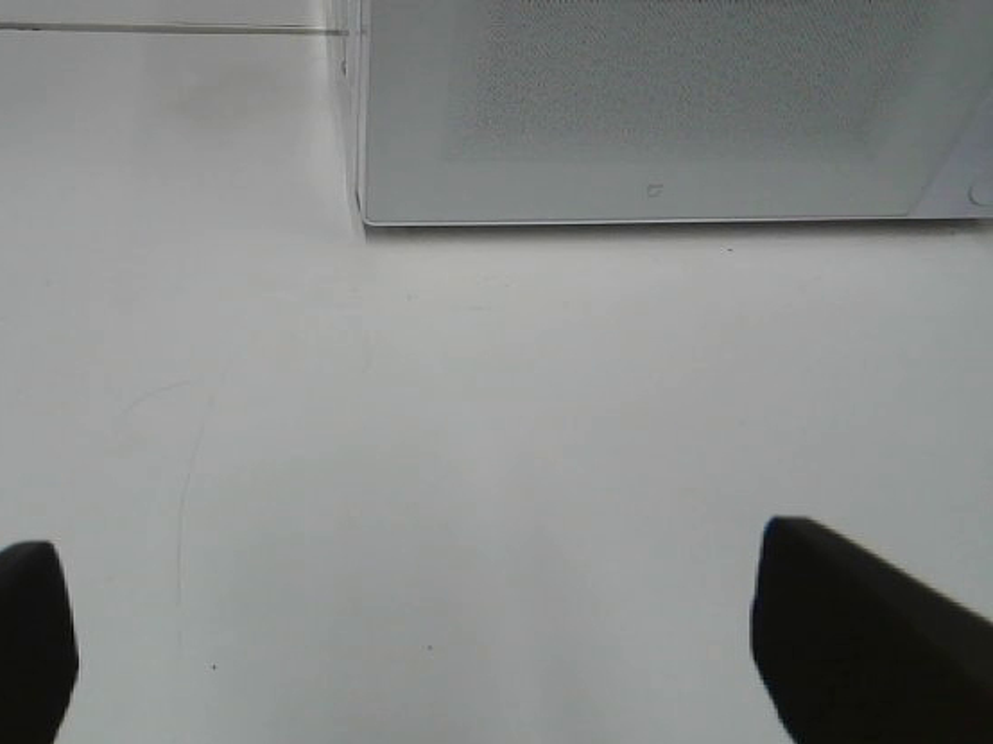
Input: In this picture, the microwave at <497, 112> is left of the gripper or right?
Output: right
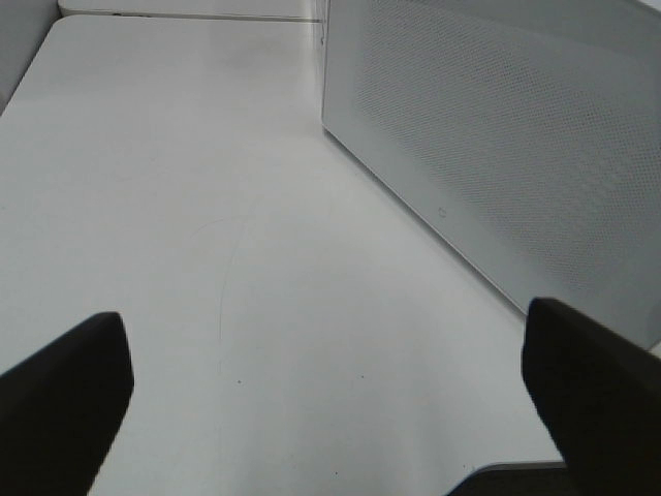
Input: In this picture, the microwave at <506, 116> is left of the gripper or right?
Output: right
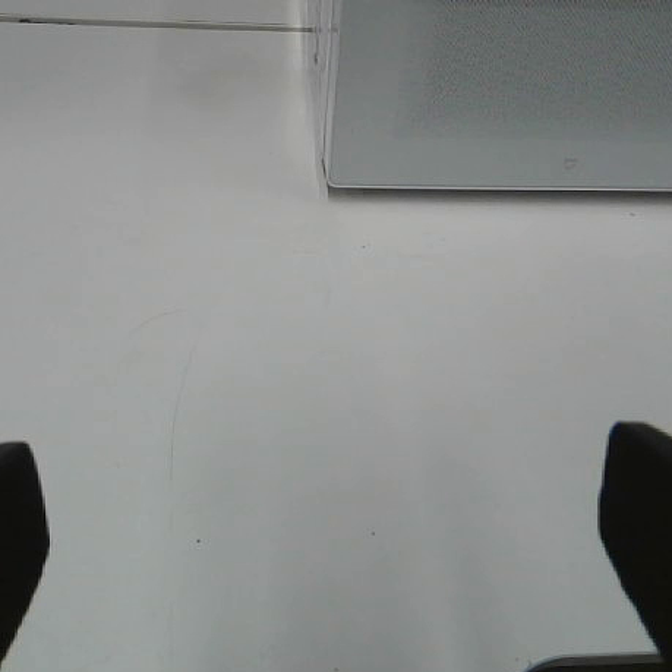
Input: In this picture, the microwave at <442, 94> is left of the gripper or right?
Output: right
